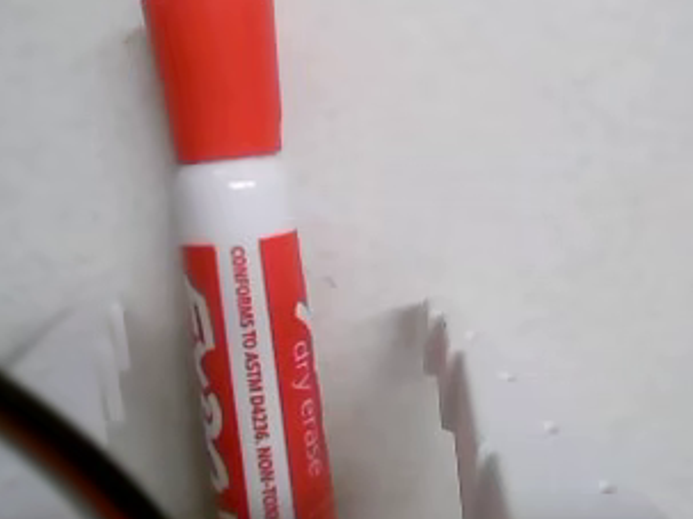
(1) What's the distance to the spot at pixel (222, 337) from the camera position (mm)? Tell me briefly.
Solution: Somewhere near 125 mm.
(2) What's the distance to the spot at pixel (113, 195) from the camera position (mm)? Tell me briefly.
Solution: Somewhere near 128 mm.
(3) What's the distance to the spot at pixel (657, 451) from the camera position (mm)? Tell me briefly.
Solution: Somewhere near 145 mm.
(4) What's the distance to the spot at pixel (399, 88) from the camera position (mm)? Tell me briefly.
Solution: Somewhere near 132 mm.
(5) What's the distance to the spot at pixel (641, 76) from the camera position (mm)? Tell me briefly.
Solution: Somewhere near 136 mm.
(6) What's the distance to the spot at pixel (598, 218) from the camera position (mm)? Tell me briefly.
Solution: Somewhere near 139 mm.
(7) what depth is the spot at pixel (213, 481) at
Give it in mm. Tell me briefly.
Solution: I'd estimate 132 mm.
